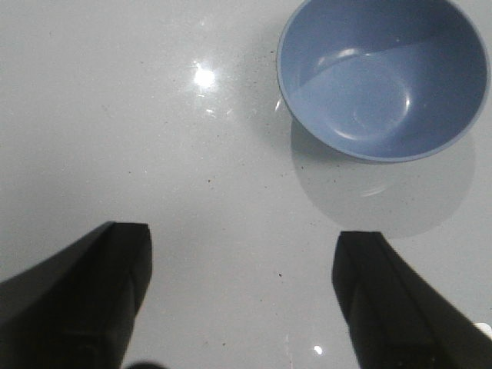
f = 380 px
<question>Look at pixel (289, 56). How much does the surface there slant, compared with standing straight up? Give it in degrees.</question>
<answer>20°</answer>
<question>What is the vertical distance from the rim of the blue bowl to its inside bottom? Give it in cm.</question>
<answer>5.5 centimetres</answer>
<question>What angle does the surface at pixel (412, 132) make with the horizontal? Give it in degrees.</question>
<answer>61°</answer>
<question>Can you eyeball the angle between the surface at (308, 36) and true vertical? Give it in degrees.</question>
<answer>21°</answer>
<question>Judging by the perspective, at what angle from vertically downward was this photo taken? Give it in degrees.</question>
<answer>14°</answer>
